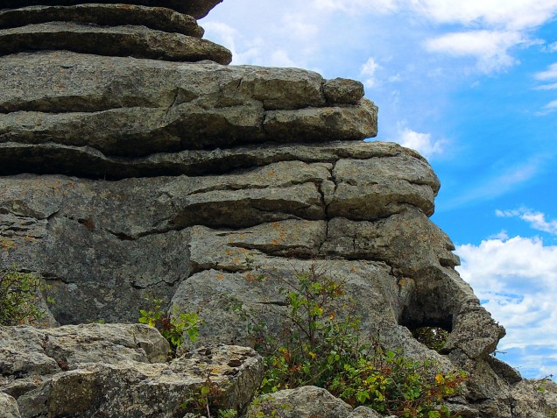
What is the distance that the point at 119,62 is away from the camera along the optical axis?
18.8 meters

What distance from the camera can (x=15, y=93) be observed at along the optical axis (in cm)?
1828

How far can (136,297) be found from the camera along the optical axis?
16.7 meters

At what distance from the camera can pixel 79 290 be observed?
16549 millimetres

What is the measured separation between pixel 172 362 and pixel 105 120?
9.08 metres

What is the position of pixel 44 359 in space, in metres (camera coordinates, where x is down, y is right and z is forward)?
(1.76, -2.73, 10.19)

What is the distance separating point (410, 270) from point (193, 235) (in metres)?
4.22

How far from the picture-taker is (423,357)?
47.4 feet

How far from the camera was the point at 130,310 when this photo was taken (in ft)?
54.3

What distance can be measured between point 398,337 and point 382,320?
1.45 feet

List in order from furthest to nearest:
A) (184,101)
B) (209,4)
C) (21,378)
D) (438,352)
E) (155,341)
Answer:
(209,4)
(184,101)
(438,352)
(155,341)
(21,378)

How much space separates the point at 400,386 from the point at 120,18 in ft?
36.6

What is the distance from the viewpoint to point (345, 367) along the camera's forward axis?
13316 mm

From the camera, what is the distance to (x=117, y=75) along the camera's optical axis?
18.4 meters

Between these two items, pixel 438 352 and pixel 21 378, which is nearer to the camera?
pixel 21 378

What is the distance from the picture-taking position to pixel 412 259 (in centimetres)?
1662

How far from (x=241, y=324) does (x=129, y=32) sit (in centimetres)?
786

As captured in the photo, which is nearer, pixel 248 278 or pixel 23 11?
pixel 248 278

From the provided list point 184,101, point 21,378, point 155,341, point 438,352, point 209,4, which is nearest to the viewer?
point 21,378

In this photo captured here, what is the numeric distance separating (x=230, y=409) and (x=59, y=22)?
13.3 m

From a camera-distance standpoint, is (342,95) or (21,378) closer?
(21,378)

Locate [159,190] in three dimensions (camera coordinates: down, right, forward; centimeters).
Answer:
(-37, -239, 1769)

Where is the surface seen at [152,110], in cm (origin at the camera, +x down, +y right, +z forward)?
(-200, -257, 1806)
